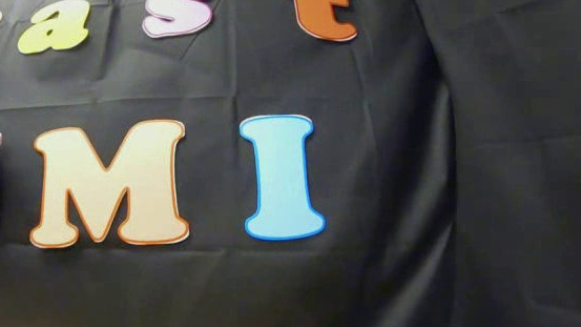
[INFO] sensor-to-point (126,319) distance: 22.5 inches.
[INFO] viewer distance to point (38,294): 20.9 inches.
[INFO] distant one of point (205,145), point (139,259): Point (205,145).
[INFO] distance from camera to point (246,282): 25.3 inches.
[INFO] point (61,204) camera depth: 23.1 inches.
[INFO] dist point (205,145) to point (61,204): 13.6 inches.
